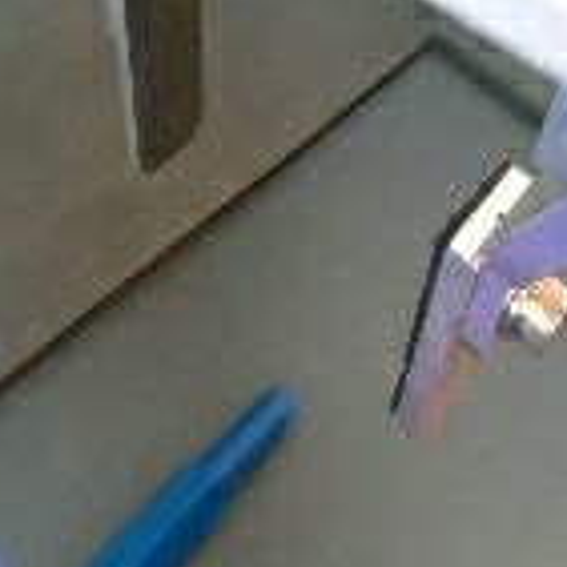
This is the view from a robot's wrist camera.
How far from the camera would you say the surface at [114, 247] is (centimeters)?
30.6 centimeters
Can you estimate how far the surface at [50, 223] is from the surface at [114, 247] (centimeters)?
3.2 centimeters
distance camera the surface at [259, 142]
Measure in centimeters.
35.5 centimeters
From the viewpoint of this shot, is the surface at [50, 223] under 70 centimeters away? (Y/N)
Y
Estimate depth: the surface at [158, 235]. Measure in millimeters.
319 millimeters
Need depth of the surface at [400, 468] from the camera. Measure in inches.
10.7 inches
